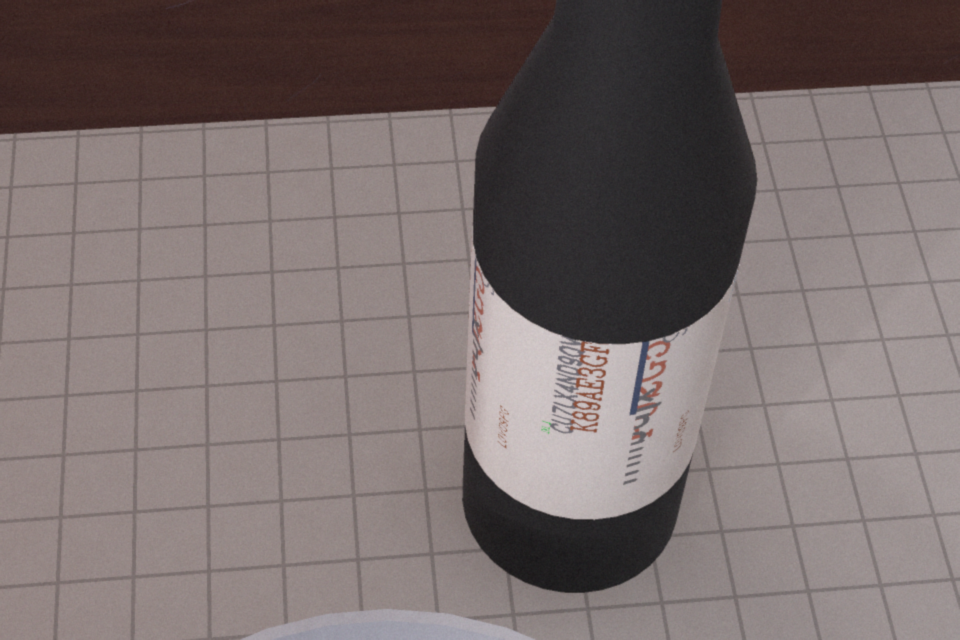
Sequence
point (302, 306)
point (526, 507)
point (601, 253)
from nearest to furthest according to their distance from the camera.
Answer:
point (601, 253)
point (526, 507)
point (302, 306)

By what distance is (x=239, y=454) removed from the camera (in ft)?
1.583

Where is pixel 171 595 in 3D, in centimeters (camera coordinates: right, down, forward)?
(-8.2, 7.3, 45.6)

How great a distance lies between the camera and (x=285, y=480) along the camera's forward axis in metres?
0.478

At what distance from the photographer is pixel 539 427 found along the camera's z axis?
39.9 centimetres

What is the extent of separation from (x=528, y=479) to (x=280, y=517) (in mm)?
85

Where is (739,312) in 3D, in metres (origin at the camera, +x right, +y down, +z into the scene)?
(0.078, -0.002, 0.517)

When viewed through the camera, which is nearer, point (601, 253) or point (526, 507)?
point (601, 253)

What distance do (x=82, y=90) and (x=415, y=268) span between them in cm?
41.2

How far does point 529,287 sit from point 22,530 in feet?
0.597

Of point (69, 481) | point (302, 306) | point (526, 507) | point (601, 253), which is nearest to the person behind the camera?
point (601, 253)

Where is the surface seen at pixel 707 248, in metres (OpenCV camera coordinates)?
(0.046, -0.015, 0.351)

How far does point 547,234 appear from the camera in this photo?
34.8cm

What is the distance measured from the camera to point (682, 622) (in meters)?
0.456

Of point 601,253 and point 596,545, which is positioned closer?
point 601,253

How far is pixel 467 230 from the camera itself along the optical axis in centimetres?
53.2

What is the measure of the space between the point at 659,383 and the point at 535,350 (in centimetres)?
3.0

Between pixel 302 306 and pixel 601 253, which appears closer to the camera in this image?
pixel 601 253

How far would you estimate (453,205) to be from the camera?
1.765ft

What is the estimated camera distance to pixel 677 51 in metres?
0.319

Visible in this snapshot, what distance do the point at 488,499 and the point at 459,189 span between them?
13.2cm

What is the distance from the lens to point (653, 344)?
36.9 centimetres

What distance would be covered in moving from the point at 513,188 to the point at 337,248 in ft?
0.604
